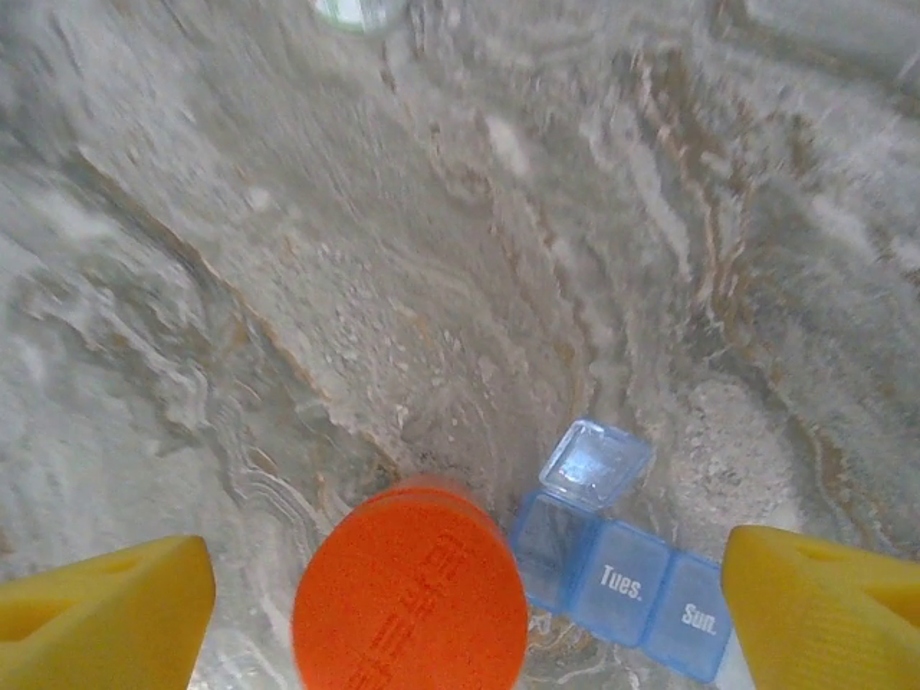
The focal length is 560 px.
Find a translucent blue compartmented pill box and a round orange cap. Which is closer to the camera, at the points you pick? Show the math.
Translucent blue compartmented pill box: pixel (640, 592), depth ≈ 20.1 cm
Round orange cap: pixel (410, 600), depth ≈ 11.8 cm
Compare the depths: 11.8 < 20.1
Closer: round orange cap
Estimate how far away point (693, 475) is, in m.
0.23
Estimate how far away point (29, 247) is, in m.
0.24
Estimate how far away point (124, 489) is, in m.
0.23
